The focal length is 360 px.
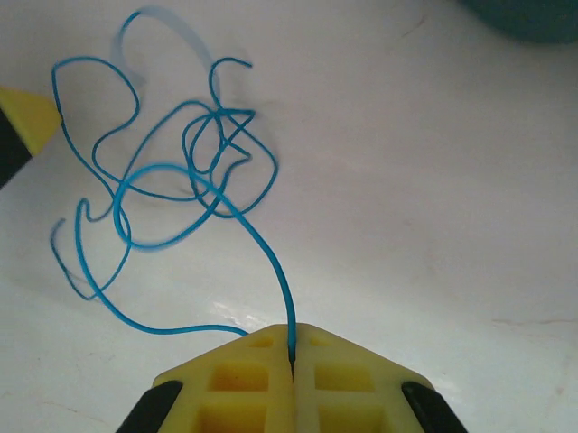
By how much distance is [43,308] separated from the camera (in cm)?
25.5

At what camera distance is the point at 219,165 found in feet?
0.670

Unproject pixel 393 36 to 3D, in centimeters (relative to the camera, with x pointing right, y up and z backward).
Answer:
(5.1, 8.7, -17.1)

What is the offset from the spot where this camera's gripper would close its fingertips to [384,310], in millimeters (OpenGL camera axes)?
(50, -16, -93)

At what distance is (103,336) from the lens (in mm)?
242

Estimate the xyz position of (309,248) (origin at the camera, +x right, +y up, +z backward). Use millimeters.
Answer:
(12, -18, -195)

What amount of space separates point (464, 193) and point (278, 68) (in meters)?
0.114

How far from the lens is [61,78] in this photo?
228 mm

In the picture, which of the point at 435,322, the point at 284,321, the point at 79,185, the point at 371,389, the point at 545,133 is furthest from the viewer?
the point at 79,185

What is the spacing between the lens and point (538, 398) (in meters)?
0.171

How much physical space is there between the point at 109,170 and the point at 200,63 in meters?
0.089

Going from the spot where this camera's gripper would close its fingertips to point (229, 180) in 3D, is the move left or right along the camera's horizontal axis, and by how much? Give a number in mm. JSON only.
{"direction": "left", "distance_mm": 34}

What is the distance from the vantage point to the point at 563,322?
16.5 cm

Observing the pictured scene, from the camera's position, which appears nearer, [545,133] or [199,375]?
[199,375]

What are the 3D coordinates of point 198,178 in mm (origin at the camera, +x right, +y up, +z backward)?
(-52, 23, -209)

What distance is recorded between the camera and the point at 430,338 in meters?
0.182

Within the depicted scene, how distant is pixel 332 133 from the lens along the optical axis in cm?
18.4

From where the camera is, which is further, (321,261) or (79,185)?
(79,185)

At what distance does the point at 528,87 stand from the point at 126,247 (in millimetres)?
237

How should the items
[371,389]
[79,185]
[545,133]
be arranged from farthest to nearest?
[79,185], [545,133], [371,389]

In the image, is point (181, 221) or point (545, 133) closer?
point (545, 133)

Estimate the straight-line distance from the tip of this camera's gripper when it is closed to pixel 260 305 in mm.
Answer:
116

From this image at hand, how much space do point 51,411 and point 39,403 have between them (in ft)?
0.039

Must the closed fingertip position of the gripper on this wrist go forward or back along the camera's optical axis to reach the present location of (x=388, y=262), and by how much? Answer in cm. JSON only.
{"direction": "forward", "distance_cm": 9.0}

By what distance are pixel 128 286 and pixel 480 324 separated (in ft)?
0.683

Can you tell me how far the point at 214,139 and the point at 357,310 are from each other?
4.90 inches

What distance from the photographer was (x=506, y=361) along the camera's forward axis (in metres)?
0.173
